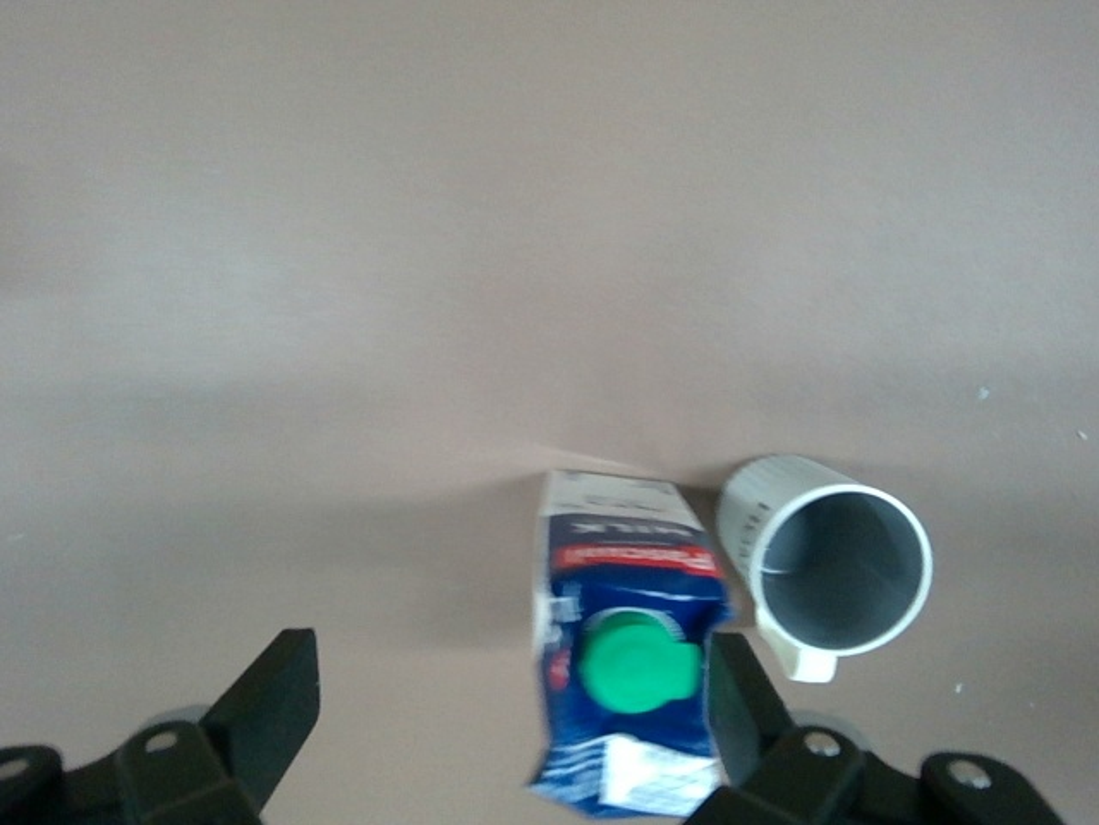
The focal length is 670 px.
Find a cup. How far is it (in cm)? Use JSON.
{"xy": [830, 554], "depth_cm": 38.5}
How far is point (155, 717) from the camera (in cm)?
43.1
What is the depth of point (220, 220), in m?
0.39
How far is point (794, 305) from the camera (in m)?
0.39
